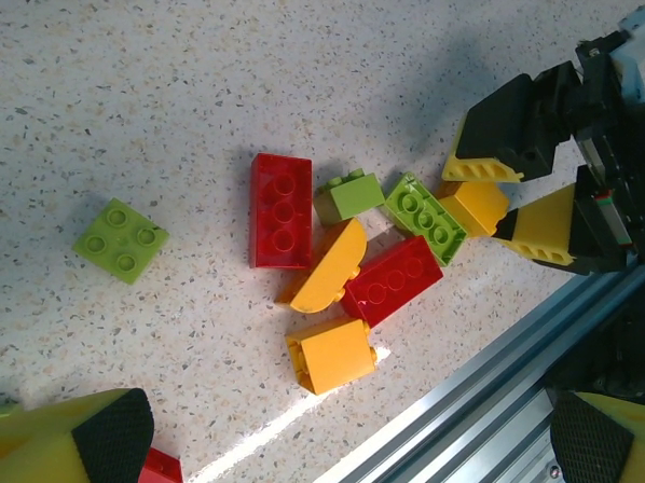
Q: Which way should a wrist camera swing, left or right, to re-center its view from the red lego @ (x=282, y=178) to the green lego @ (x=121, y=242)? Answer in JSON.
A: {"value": "left"}
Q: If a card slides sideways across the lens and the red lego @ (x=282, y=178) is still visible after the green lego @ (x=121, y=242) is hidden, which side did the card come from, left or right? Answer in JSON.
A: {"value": "left"}
